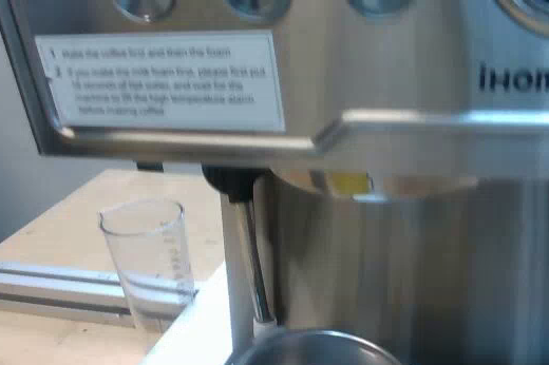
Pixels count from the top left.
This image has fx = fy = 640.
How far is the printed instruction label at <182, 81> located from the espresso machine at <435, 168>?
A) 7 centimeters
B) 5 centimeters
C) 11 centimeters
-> A
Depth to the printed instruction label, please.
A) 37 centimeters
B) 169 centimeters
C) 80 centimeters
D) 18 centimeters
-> D
